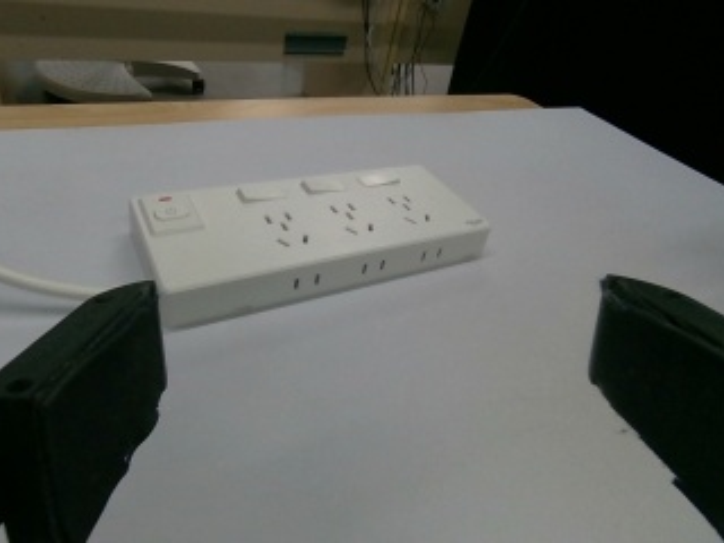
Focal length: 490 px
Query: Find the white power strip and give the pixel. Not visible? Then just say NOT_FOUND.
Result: (x=311, y=231)
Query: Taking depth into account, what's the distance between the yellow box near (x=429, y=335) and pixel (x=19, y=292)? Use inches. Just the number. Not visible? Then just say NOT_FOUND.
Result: NOT_FOUND
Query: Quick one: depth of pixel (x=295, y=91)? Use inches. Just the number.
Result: 88.9
